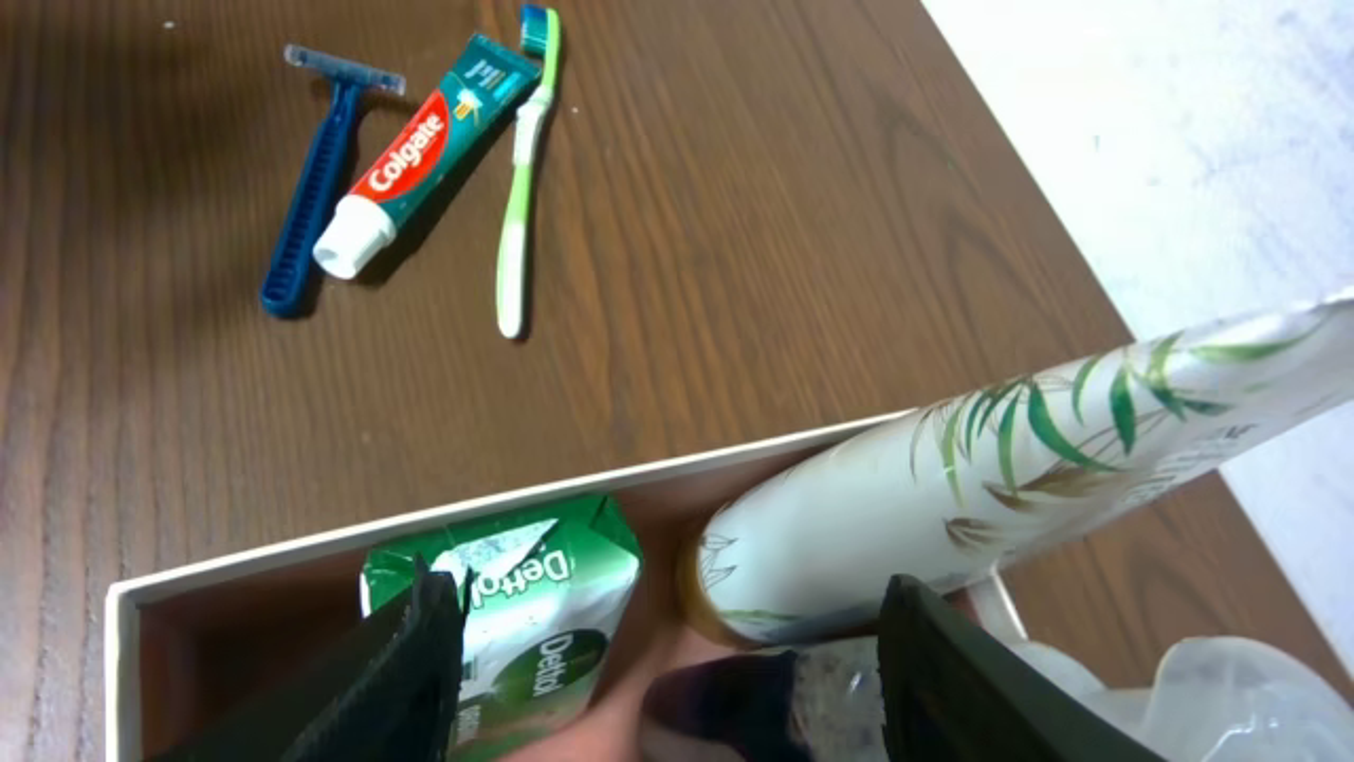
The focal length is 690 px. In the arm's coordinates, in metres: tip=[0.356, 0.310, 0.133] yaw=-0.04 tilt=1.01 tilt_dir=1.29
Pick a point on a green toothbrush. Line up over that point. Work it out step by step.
Green toothbrush: at (510, 327)
Spot straight below the gripper: (552, 689)
Offset right in the picture ≈ -0.018 m
Offset up in the picture ≈ 0.127 m
Picture right, in the arm's axes = (cos(yaw), sin(yaw)) = (cos(-0.04), sin(-0.04)) = (0.999, -0.040)
Picture up, in the arm's axes = (-sin(yaw), cos(yaw)) = (0.040, 0.999)
Move = offset right · picture right + offset up · picture up = -0.018 · (0.999, -0.040) + 0.127 · (0.040, 0.999) = (-0.013, 0.128) m
Goal = tip + move = (0.356, 0.310) + (-0.013, 0.128) = (0.343, 0.438) m
Distance to move = √((-0.013)² + 0.128²) = 0.129 m
Lined up already (within 0.02 m)? 0.129 ≥ 0.02, so no
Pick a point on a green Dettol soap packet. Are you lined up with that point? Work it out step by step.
Green Dettol soap packet: at (546, 557)
Spot straight below the gripper: (552, 689)
Offset right in the picture ≈ -0.009 m
Offset up in the picture ≈ 0.023 m
Picture right, in the arm's axes = (cos(yaw), sin(yaw)) = (cos(-0.04), sin(-0.04)) = (0.999, -0.040)
Picture up, in the arm's axes = (-sin(yaw), cos(yaw)) = (0.040, 0.999)
Move = offset right · picture right + offset up · picture up = -0.009 · (0.999, -0.040) + 0.023 · (0.040, 0.999) = (-0.008, 0.023) m
Goal = tip + move = (0.356, 0.310) + (-0.008, 0.023) = (0.348, 0.333) m
Distance to move = √((-0.008)² + 0.023²) = 0.024 m
Lined up (within 0.02 m)? 0.024 ≥ 0.02, so no
